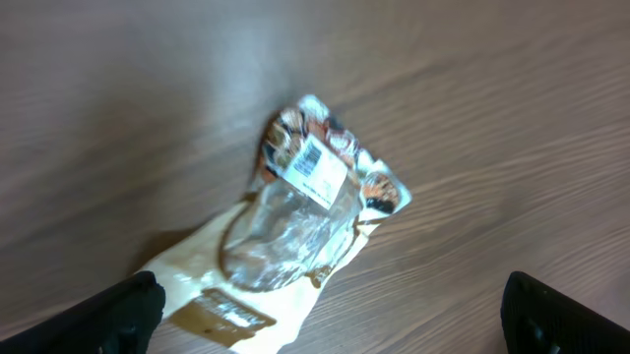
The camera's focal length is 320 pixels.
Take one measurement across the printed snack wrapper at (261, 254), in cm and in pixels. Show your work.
True size ~ 21.5 cm
Opposite edges: (193, 332), (359, 144)
Size in the image = sqrt((359 - 193)**2 + (332 - 144)**2) = 251 px
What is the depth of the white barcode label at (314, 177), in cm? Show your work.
True size ~ 3.7 cm
Opposite edges: (304, 192), (332, 152)
Size in the image = sqrt((332 - 304)**2 + (192 - 152)**2) = 49 px
Distance = focal length * true size / size in the image = 320 * 3.7 / 49 = 24.2 cm
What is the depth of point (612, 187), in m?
0.432
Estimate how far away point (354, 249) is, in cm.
30.3
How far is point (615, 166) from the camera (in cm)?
42.4
